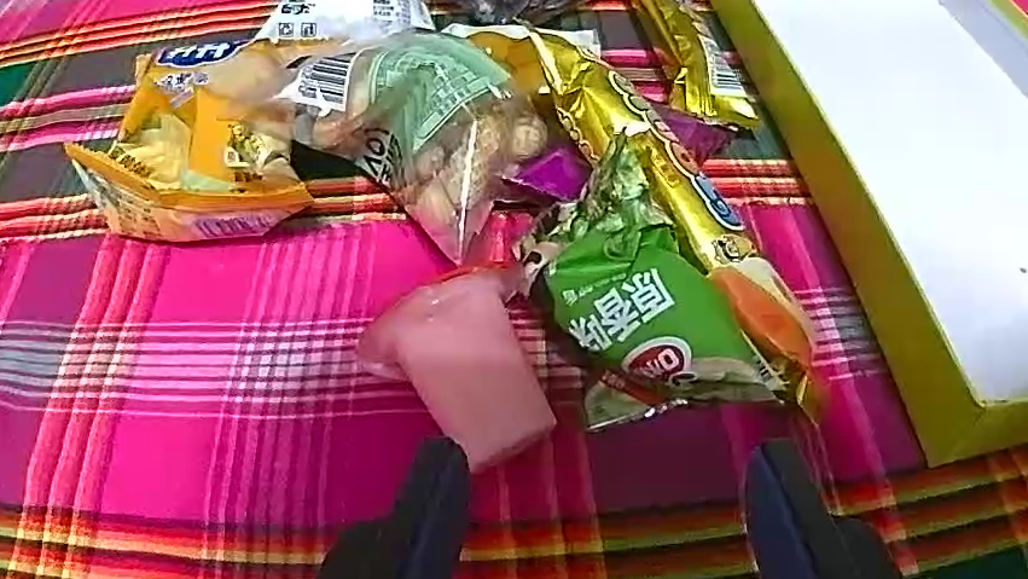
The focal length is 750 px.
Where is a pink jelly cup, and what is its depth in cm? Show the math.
Location: (447, 337)
Endpoints: (424, 284), (489, 465)
Span in pixels = √((489 − 424)² + (465 − 284)²) = 192 px
Actual span ≈ 4.5 cm
Depth = focal length × actual span ÷ span in pixels = 750 × 4.5 ÷ 192 = 17.6 cm
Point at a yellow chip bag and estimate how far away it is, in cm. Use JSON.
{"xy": [192, 169], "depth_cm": 19.8}
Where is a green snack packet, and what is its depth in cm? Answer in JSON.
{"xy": [621, 289], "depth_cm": 17.4}
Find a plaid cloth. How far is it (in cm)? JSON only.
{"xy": [32, 426], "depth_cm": 17.5}
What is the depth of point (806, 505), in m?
0.095
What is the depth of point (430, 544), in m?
0.091
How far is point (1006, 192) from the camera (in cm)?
26.8
